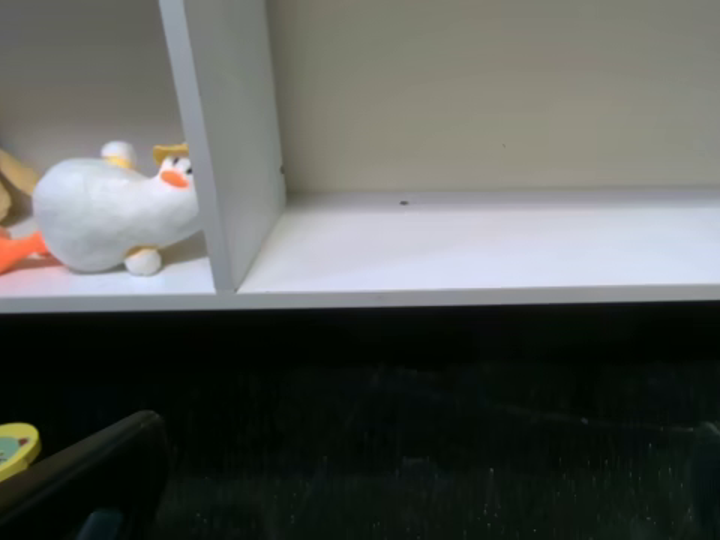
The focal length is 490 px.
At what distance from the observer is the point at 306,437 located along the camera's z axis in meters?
0.32

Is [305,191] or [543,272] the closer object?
[543,272]

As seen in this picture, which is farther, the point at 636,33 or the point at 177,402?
the point at 636,33

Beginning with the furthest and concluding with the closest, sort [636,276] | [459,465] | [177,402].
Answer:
[177,402] → [636,276] → [459,465]

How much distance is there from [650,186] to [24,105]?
586mm

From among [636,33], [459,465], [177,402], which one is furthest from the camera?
[636,33]

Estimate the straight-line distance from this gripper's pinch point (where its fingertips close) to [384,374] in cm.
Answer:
28.1

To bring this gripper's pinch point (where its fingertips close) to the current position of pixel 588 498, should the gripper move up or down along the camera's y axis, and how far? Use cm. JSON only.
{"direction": "down", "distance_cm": 9.8}

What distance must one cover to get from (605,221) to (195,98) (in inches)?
12.92

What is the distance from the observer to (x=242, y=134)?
34.1 centimetres

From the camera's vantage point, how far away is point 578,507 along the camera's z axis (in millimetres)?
261

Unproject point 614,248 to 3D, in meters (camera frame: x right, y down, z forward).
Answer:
(0.193, -0.017, 0.356)

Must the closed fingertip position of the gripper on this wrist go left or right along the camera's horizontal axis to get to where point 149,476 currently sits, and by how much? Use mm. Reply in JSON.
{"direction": "left", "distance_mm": 49}

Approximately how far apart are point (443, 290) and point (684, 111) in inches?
13.04

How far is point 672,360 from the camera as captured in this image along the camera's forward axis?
360mm

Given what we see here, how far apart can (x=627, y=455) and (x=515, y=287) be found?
0.12 meters

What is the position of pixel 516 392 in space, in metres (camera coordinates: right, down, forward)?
(0.114, 0.089, 0.346)

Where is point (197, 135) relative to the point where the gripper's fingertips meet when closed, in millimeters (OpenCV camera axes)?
(-96, -104, 176)

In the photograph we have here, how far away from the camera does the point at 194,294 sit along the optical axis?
322mm

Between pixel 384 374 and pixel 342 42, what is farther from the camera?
pixel 342 42

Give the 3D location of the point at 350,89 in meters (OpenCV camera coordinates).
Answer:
(-0.008, -0.164, 0.449)

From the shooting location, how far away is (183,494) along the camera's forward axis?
0.29 m

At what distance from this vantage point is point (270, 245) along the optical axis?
1.272 feet

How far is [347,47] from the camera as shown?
1.418 ft

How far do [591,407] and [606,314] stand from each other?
126 mm

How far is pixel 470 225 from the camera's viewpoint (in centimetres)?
40.7

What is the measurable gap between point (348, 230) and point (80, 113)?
258mm
